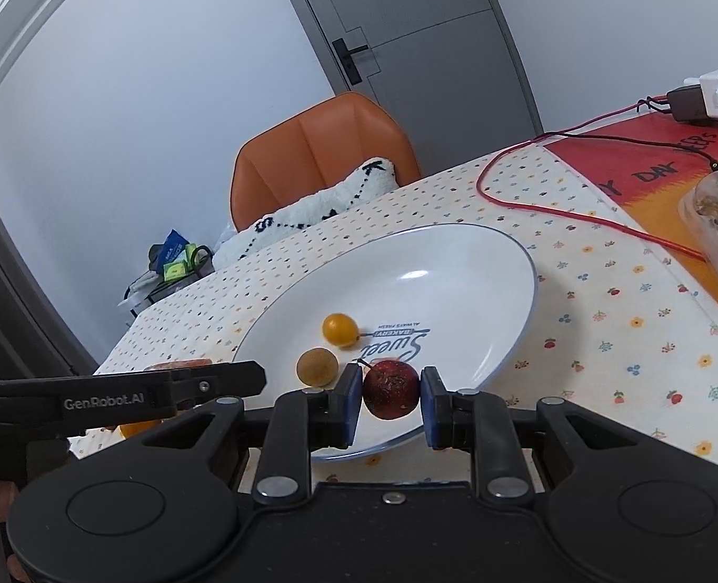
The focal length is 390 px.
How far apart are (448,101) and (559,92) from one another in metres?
0.552

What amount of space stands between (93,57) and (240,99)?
1.010m

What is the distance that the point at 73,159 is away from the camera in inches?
72.14

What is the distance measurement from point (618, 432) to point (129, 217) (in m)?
2.477

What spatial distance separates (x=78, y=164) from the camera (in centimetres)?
185.2

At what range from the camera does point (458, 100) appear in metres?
1.657

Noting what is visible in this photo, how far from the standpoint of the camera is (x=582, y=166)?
35.9cm

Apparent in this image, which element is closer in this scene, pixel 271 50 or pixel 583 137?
pixel 583 137

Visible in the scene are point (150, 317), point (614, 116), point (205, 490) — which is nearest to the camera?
point (205, 490)

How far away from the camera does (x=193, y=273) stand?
1986 millimetres

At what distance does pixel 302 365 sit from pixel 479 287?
0.408 ft

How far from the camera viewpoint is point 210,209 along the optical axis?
2001 millimetres

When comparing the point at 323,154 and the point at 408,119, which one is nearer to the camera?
the point at 323,154

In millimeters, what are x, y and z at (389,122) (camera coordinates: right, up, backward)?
(66, 391, -849)

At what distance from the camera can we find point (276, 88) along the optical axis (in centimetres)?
167.0

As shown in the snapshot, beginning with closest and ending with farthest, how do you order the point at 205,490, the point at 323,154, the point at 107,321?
1. the point at 205,490
2. the point at 323,154
3. the point at 107,321

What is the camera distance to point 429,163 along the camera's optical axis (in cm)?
183.5

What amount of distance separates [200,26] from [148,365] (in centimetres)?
181.3

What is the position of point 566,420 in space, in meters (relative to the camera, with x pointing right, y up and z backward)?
(0.045, -0.029, -0.075)

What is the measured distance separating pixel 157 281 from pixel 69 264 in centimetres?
92.5

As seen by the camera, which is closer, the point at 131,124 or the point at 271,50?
the point at 271,50

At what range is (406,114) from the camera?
67.46 inches

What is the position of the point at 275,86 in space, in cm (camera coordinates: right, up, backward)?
(-41.6, 97.0, -166.4)
